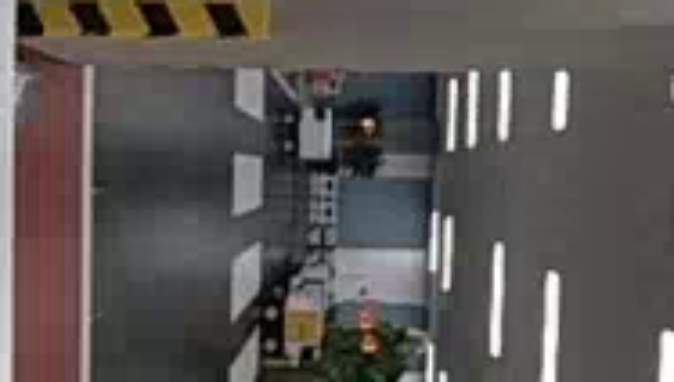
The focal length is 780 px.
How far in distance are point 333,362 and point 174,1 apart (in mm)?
7009

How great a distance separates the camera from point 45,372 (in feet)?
8.699

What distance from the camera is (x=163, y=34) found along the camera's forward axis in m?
2.144

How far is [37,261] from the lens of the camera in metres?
2.569

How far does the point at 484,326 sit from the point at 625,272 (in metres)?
3.554

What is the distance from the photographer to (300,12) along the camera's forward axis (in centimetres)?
207.8

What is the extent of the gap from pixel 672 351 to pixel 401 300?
5673 mm

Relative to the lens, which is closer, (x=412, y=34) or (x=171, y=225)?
(x=412, y=34)

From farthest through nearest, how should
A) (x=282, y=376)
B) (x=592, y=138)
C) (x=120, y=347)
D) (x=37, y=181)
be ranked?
(x=282, y=376) → (x=592, y=138) → (x=120, y=347) → (x=37, y=181)

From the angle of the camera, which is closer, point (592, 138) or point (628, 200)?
point (628, 200)

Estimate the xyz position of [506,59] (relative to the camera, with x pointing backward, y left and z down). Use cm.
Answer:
(-256.6, -54.2, -42.4)

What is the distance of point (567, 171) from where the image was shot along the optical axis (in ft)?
20.288

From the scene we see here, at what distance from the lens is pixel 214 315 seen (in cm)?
577.8

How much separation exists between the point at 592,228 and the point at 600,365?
0.941m

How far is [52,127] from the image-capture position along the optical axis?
105.15 inches

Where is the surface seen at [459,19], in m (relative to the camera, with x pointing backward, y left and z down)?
(-2.061, -0.315, -0.445)

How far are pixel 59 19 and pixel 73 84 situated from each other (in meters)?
0.754

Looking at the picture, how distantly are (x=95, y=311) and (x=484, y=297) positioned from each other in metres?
5.842

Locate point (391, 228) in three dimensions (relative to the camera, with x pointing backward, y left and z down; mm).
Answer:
(-9666, -648, 468)

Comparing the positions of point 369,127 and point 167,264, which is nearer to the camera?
point 167,264

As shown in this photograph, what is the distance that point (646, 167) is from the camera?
4.615m

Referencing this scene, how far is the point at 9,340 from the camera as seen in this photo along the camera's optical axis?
0.539 meters

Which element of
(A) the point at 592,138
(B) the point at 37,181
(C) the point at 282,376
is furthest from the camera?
(C) the point at 282,376
